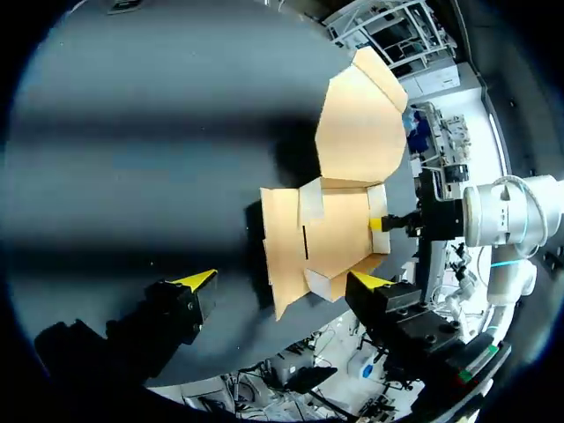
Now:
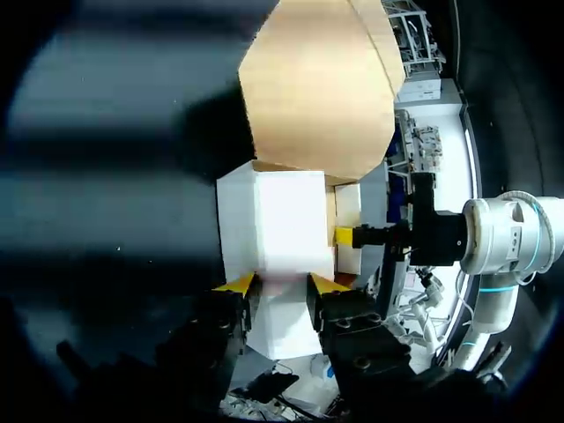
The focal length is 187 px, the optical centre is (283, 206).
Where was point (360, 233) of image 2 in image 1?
[387, 220]
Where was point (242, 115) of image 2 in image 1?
[304, 147]
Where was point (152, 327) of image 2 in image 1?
[260, 278]
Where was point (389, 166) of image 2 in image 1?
[423, 162]
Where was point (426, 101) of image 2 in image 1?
[448, 90]
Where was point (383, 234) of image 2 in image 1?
[404, 220]
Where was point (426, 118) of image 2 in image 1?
[451, 107]
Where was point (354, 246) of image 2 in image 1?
[383, 230]
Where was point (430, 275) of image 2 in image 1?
[463, 268]
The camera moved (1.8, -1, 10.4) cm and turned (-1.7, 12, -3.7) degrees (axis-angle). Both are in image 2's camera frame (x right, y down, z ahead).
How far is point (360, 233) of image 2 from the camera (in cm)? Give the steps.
In image 1: (387, 220)
Lens distortion: too large to triangulate
Estimated depth: about 22.9 cm
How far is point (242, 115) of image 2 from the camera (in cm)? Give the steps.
In image 1: (304, 147)
Lens distortion: too large to triangulate
Estimated depth: about 14.3 cm
